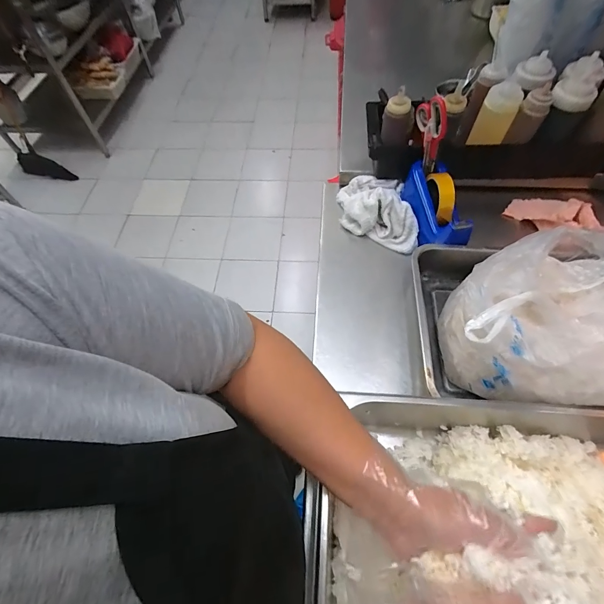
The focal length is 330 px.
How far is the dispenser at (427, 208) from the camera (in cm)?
63.2
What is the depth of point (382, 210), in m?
0.651
